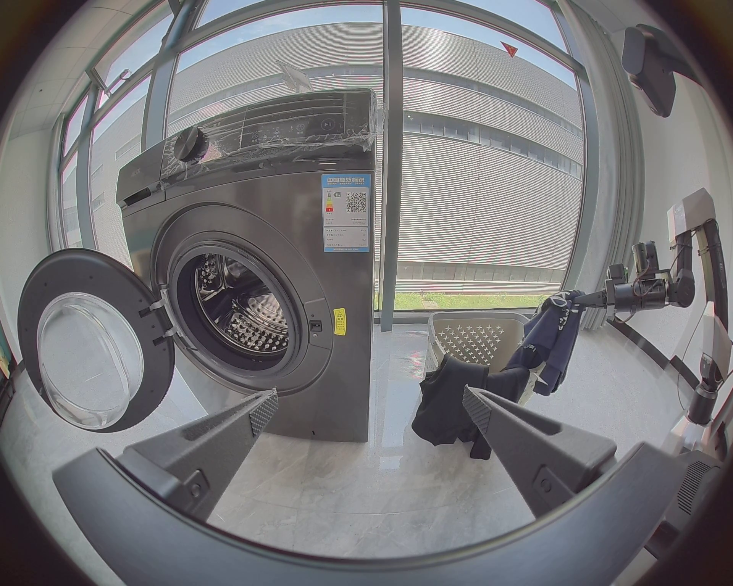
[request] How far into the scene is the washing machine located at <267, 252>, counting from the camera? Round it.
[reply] Approximately 30 cm
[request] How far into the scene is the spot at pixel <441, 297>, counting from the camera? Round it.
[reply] Approximately 122 cm
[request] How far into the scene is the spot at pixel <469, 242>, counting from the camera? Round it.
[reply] Approximately 106 cm
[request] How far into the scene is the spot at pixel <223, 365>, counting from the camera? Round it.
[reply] Approximately 41 cm
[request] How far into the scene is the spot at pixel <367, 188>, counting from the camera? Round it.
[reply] Approximately 25 cm
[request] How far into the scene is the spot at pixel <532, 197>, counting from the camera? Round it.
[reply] Approximately 93 cm
